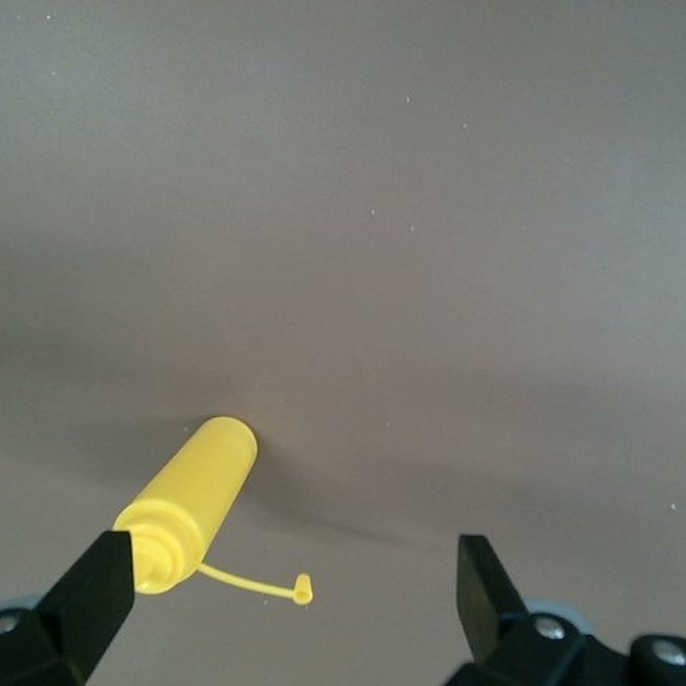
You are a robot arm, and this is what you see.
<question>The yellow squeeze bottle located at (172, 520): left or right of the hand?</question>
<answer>left</answer>
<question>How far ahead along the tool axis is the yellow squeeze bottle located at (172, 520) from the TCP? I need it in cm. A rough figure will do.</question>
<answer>10 centimeters</answer>
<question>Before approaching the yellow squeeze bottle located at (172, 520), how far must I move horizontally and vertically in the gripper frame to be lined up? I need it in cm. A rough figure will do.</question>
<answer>left: 7 centimeters, down: 4 centimeters</answer>
